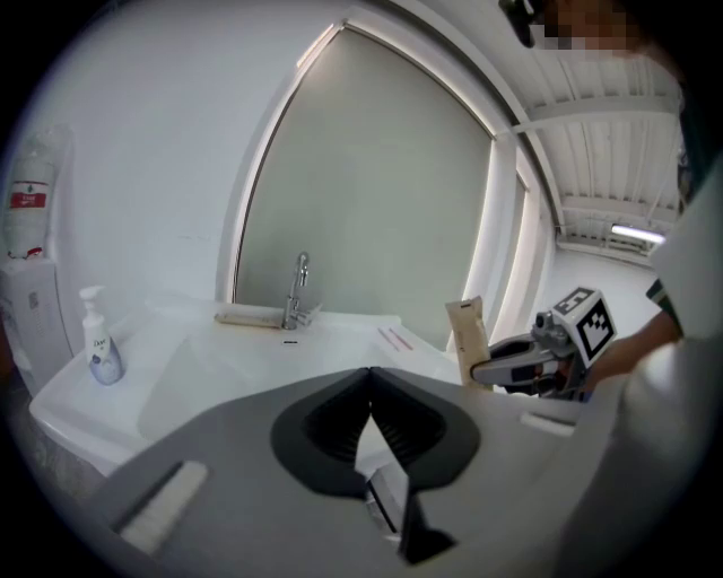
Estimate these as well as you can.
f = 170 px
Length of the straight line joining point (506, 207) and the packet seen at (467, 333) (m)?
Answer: 1.566 meters
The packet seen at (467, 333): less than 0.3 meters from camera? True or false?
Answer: true
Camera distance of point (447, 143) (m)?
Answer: 0.865 meters
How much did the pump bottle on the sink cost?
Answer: The photo can't show what the pump bottle cost.
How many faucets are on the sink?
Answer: One
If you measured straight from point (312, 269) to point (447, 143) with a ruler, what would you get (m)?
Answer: 1.192 meters
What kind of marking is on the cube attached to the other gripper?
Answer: Black and white square markers
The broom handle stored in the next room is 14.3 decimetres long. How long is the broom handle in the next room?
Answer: 14.3 decimetres
